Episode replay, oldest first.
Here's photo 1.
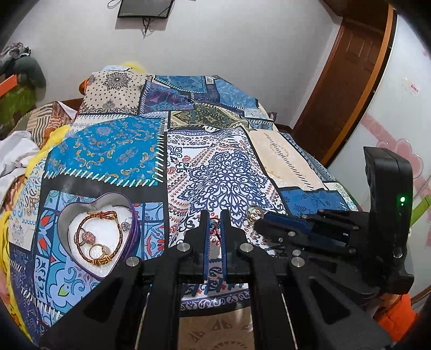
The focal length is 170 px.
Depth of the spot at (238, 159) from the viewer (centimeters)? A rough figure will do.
Approximately 26 centimetres
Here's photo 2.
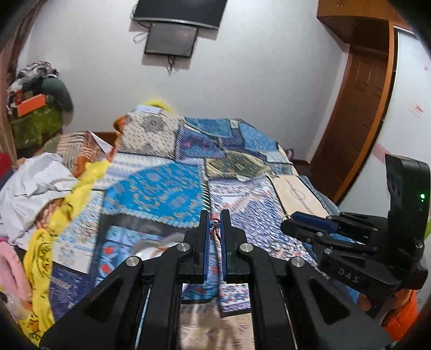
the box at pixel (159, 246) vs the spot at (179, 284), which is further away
The box at pixel (159, 246)
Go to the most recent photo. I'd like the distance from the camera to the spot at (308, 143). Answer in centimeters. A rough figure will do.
Approximately 206 centimetres
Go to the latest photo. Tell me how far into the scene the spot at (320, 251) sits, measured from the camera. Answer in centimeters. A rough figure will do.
Approximately 11 centimetres
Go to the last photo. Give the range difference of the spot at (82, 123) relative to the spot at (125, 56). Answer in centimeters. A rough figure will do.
Approximately 19 centimetres
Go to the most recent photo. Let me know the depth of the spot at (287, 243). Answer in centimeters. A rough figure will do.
Approximately 26 centimetres
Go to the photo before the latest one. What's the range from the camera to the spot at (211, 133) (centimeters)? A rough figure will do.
Approximately 36 centimetres
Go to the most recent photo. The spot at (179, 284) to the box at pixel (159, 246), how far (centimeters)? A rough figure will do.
Approximately 19 centimetres
